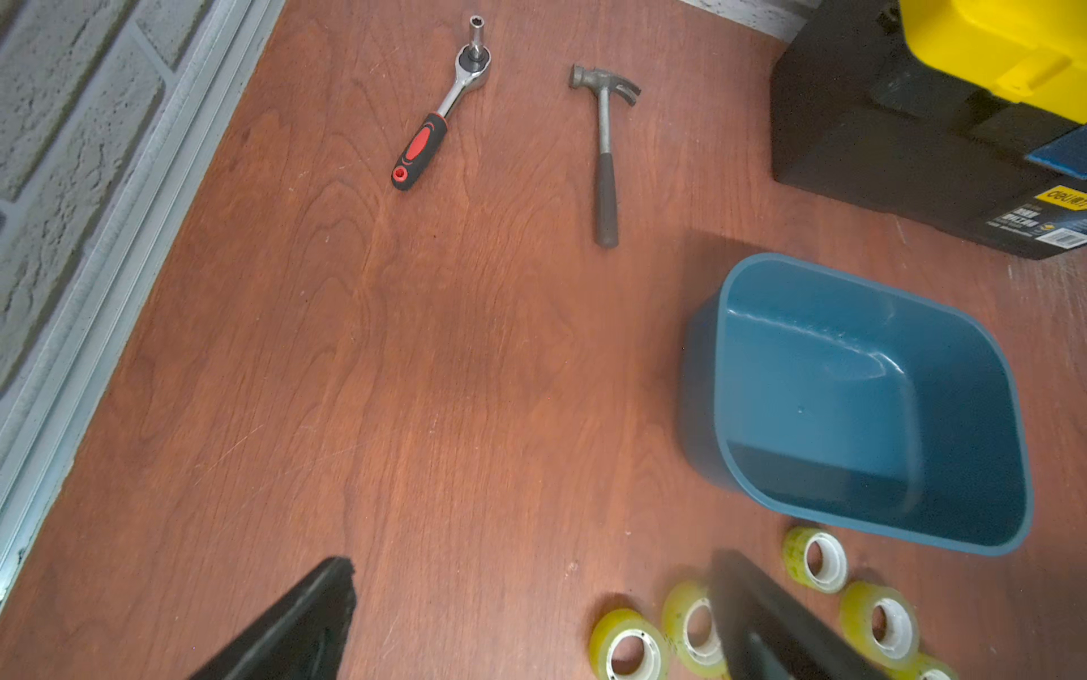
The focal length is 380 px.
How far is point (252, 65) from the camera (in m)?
0.316
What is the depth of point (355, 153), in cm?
30.8
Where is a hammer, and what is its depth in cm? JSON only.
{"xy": [602, 81], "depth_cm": 35.5}
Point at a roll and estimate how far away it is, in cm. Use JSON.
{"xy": [624, 624], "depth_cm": 24.8}
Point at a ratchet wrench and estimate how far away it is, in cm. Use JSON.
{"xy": [473, 58], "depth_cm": 33.3}
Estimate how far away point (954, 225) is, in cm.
39.0
